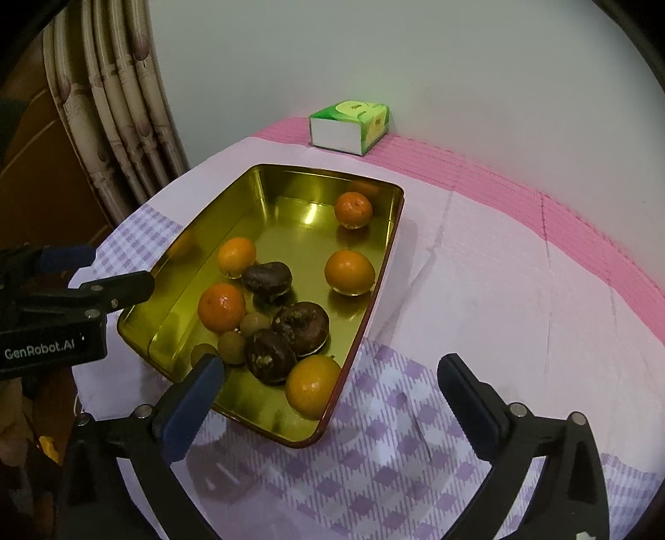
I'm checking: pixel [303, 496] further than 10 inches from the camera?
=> no
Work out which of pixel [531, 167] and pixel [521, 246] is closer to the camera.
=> pixel [521, 246]
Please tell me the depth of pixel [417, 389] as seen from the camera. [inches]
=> 6 inches
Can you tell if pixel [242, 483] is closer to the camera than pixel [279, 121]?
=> yes
